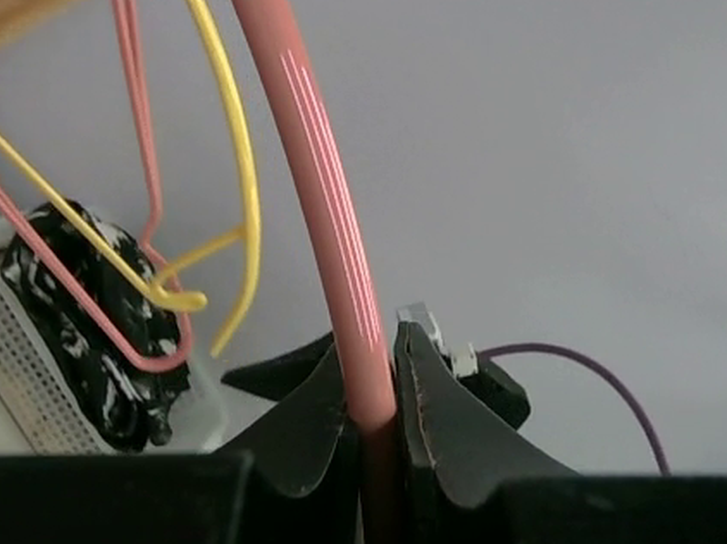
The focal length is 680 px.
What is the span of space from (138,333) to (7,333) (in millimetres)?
128

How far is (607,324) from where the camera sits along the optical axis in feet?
2.777

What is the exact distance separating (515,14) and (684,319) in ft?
1.410

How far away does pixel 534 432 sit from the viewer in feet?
2.909

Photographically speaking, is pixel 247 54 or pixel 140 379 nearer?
pixel 140 379

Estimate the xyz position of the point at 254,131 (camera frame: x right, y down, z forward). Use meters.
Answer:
(-0.142, -0.182, 0.872)

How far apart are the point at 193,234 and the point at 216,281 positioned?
69mm

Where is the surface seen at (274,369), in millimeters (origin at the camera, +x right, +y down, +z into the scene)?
(-74, 81, 566)

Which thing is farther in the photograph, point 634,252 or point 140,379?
point 634,252

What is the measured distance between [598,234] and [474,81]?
0.242 m

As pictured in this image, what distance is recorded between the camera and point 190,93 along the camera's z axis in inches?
34.22

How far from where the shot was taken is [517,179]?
0.820 m

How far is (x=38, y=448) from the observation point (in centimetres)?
72.7

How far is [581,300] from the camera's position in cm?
84.3

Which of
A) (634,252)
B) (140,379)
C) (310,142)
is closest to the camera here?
(310,142)

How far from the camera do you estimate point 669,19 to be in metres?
0.759

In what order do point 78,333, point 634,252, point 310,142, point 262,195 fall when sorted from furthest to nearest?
point 262,195 > point 634,252 > point 78,333 > point 310,142

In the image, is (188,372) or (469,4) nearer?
(469,4)

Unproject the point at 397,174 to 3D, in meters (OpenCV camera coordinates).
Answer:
(0.042, -0.122, 0.837)

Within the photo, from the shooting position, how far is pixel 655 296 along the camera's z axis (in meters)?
0.831

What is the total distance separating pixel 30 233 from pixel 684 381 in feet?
2.588

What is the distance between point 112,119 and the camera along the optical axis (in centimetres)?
88.6

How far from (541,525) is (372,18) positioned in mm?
831
